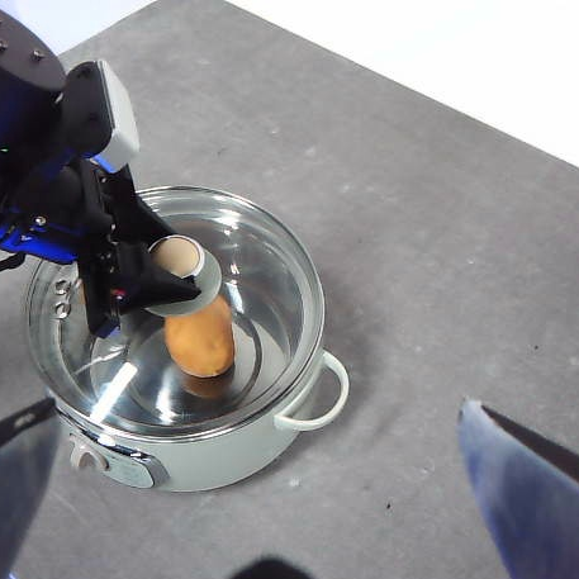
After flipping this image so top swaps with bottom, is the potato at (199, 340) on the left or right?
left
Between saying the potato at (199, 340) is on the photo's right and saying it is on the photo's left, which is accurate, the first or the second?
the second
